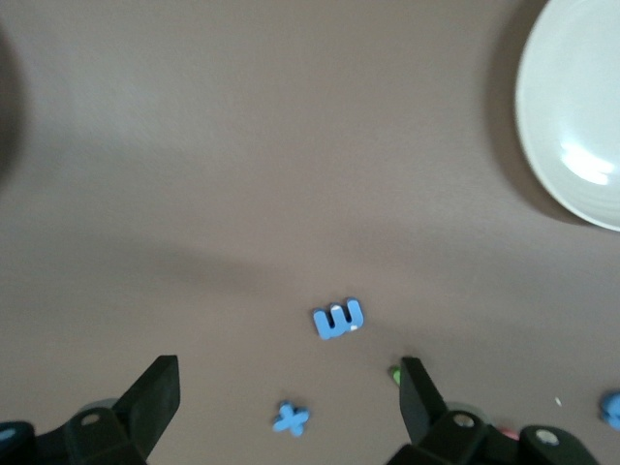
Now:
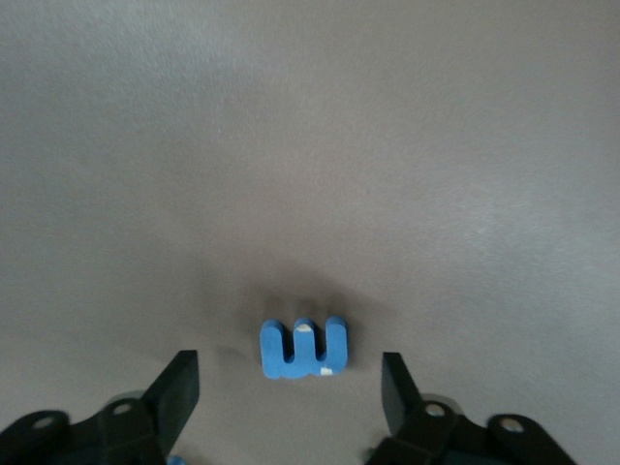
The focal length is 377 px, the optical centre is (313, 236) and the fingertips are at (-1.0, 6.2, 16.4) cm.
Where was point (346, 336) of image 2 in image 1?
[359, 306]
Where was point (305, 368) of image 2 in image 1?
[342, 329]
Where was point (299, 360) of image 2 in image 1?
[338, 325]
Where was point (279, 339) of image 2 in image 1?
[325, 317]
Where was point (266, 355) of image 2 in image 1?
[320, 326]
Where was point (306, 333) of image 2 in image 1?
[337, 310]
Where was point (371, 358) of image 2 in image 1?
[376, 315]
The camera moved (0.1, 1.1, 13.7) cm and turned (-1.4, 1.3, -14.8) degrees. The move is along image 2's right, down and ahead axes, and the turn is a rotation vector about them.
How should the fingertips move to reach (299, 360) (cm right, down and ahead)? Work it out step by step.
In image 1: (338, 325)
Lens distortion: small
Without the rotation = (338, 325) rotated by (1.4, -1.3, 14.8) degrees = (307, 318)
Shift in y = 318 - 360 = -42 px
Pixels from centre = 318 - 236 = 82 px
Depth = (focal length * move down - pixels from centre * move ahead) / shift = (377 * 1.1 - 82 * 13.7) / (-42) = (414.7 - 1123.4) / (-42) = -708.7 / (-42) = 16.9 cm
Right of the camera = (x - centre x) * depth / focal length = (299 - 313) * 16.9 / 377 = -0.6 cm
Down from the camera = (y - centre y) * depth / focal length = (360 - 236) * 16.9 / 377 = 5.6 cm
Offset = (right, down, depth) - fingertips = (-0.6, 5.6, 16.9) - (-1.0, 6.2, 16.4) = (0.4, -0.6, 0.5) cm
Would closing now pinch that exact spot? yes
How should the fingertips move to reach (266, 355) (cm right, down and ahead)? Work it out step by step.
In image 1: (320, 326)
Lens distortion: small
Without the rotation = (320, 326) rotated by (1.4, -1.3, 14.8) degrees = (290, 314)
Shift in y = 314 - 355 = -41 px
Pixels from centre = 314 - 236 = 78 px
Depth = (focal length * move down - pixels from centre * move ahead) / shift = (377 * 1.1 - 78 * 13.7) / (-41) = (414.7 - 1068.6) / (-41) = -653.9 / (-41) = 15.9 cm
Right of the camera = (x - centre x) * depth / focal length = (266 - 313) * 15.9 / 377 = -2.0 cm
Down from the camera = (y - centre y) * depth / focal length = (355 - 236) * 15.9 / 377 = 5.0 cm
Offset = (right, down, depth) - fingertips = (-2.0, 5.0, 15.9) - (-1.0, 6.2, 16.4) = (-1.0, -1.2, -0.5) cm
Would closing now pinch that exact spot? maybe
